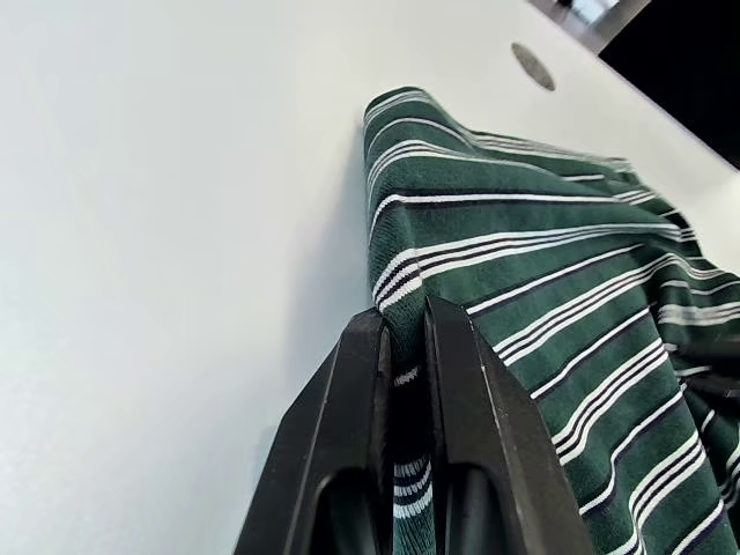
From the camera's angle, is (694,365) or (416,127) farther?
(694,365)

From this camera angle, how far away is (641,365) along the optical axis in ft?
0.544

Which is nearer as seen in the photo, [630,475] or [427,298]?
[427,298]

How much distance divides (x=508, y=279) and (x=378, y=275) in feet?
0.233

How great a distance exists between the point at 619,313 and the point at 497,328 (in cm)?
8.8

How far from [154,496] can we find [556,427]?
0.129 metres

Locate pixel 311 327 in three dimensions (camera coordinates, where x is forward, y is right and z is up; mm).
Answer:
(122, -24, -11)

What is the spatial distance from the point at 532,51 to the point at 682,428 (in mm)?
366

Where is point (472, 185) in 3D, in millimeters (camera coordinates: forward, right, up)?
(140, 36, 44)

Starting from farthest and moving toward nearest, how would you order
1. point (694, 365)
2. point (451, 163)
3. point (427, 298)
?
point (694, 365), point (451, 163), point (427, 298)

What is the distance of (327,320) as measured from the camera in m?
0.126

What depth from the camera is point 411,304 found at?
8.4 cm

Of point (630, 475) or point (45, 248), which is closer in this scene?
point (45, 248)

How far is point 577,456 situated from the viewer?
128mm

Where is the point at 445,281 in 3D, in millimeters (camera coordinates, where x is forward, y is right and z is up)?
(122, 23, 5)

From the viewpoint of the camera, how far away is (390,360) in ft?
0.243

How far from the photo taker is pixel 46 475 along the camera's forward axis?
0.265 ft

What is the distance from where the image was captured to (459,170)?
0.450 ft

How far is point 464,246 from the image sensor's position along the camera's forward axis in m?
0.132

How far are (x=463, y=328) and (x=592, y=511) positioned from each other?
98 mm

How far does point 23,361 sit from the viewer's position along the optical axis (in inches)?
3.41

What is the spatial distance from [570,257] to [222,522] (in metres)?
0.174

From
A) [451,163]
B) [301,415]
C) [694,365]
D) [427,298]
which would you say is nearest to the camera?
[301,415]
